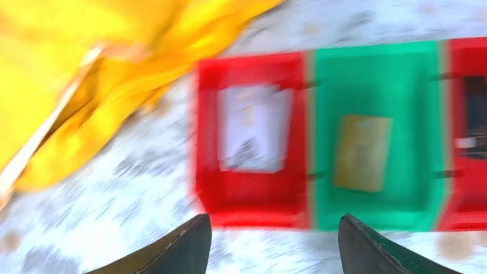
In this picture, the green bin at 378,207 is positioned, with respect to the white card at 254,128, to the right.
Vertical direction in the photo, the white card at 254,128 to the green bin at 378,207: down.
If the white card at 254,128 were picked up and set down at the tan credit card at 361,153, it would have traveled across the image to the right.
